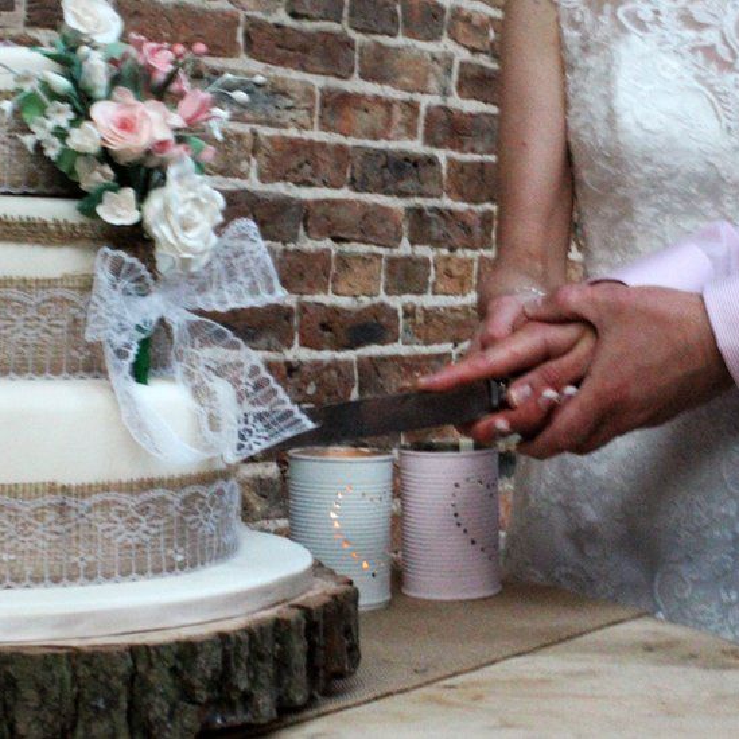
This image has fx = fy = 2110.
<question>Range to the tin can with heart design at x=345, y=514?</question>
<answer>around 58.6in</answer>
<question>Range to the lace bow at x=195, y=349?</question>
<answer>around 50.7in</answer>
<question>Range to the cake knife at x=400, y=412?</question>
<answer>around 53.2in</answer>
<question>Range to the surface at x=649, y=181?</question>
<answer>around 59.5in</answer>
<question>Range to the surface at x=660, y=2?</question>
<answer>around 60.1in</answer>
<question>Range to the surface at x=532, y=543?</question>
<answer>around 63.5in</answer>
